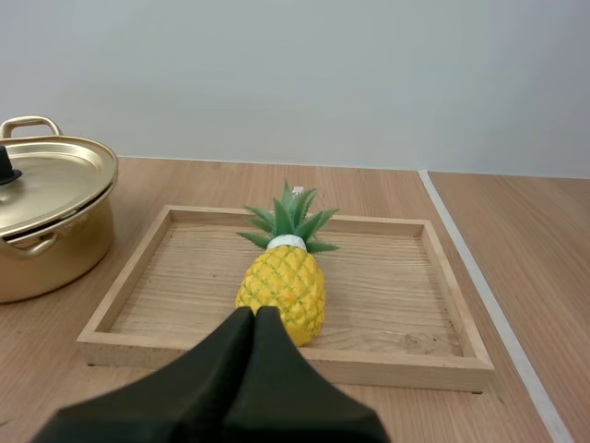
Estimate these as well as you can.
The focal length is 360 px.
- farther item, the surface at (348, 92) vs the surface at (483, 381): the surface at (348, 92)
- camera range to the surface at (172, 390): 2.4 inches
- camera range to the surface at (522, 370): 9.5 inches
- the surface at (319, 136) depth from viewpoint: 18.1 inches
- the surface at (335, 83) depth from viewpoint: 16.5 inches
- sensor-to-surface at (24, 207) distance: 10.0 inches
